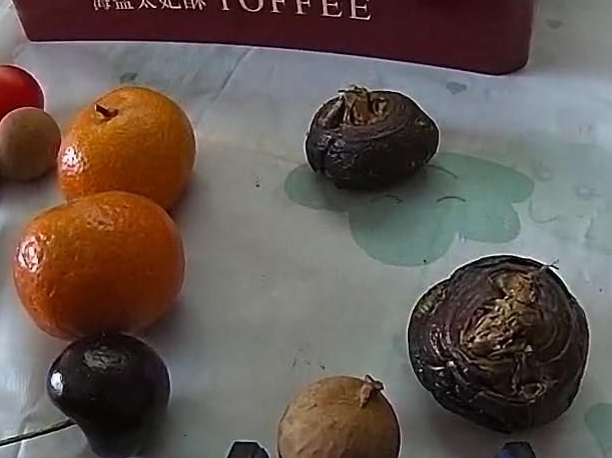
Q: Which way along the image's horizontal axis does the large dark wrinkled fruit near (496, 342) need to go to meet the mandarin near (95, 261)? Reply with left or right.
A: Left
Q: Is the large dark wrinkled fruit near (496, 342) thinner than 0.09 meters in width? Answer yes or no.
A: Yes
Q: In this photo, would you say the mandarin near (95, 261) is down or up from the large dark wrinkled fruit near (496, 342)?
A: Up
